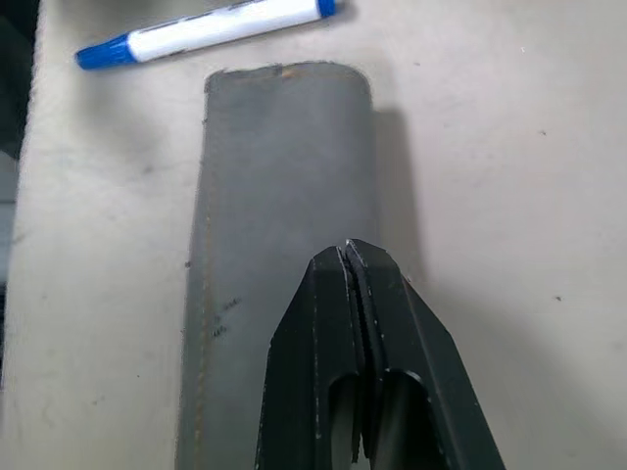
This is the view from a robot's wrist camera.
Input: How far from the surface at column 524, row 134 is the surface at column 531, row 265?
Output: It's about 48 mm.
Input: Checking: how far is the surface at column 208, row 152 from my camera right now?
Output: Roughly 127 mm from the viewpoint.
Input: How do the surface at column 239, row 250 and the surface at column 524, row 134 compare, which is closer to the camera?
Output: Pretty sure it's the surface at column 239, row 250.
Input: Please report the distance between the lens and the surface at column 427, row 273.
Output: About 127 mm from the camera.
